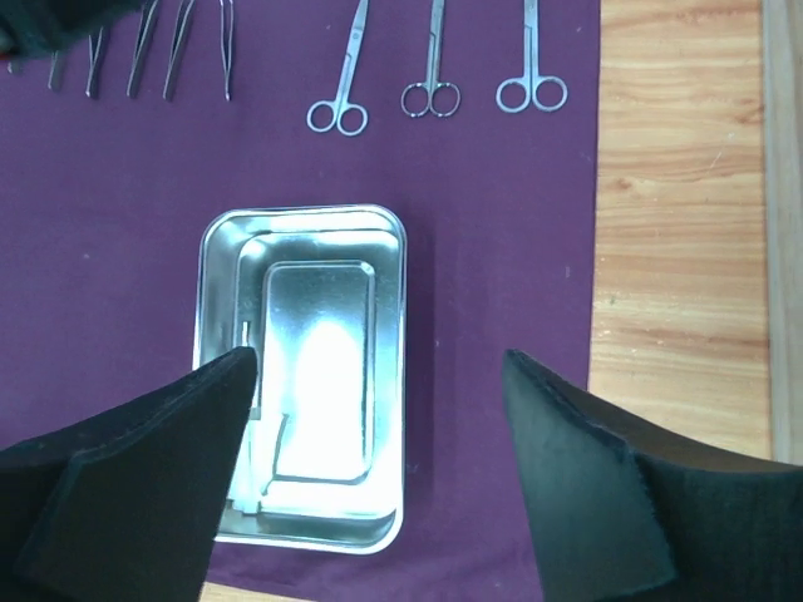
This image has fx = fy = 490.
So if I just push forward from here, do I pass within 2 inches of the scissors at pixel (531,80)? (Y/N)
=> N
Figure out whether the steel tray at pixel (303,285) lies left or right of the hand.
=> Left
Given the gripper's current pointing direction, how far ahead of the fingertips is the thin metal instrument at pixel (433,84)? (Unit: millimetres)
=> About 309 millimetres
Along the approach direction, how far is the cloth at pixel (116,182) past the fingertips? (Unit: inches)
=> About 11 inches
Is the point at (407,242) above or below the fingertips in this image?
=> Above
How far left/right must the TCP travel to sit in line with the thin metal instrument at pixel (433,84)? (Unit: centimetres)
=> Right: 4 centimetres
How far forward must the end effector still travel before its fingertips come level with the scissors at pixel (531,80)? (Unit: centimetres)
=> About 30 centimetres
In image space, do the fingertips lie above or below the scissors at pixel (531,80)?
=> Below
